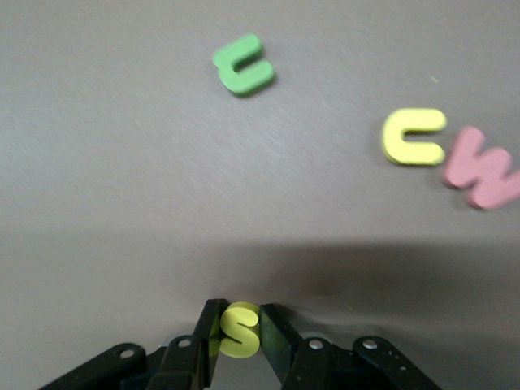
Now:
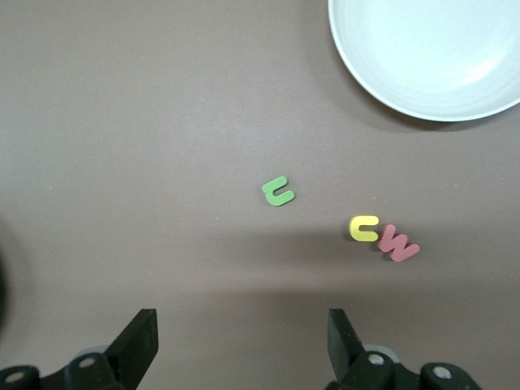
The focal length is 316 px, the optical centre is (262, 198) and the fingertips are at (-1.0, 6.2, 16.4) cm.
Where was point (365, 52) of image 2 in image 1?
out of view
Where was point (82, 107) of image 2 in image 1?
out of view
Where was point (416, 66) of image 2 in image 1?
out of view
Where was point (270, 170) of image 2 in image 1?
[229, 27]
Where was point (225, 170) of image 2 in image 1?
[148, 29]
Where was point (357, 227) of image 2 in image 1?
[398, 132]
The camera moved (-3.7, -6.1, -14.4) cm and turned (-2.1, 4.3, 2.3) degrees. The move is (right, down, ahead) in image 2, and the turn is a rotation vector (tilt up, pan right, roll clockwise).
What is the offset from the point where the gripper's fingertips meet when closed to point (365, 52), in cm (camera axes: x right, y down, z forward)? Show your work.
In image 1: out of view, so can't triangulate
Depth by eye ≈ 26.7 cm
Right of the camera ≈ 8.8 cm
Down from the camera ≈ -12.5 cm
From the fingertips = (right, down, depth) - fingertips = (8.8, -12.5, 26.7) - (-1.0, 6.2, 16.4) = (9.8, -18.7, 10.3) cm
Would closing now pinch that exact spot? no
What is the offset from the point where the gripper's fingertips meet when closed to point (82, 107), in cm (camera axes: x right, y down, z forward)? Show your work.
In image 1: out of view, so can't triangulate
Depth by eye ≈ 30.0 cm
Right of the camera ≈ -17.3 cm
Down from the camera ≈ -8.7 cm
From the fingertips = (right, down, depth) - fingertips = (-17.3, -8.7, 30.0) - (-1.0, 6.2, 16.4) = (-16.3, -14.9, 13.6) cm
Would closing now pinch that exact spot? no
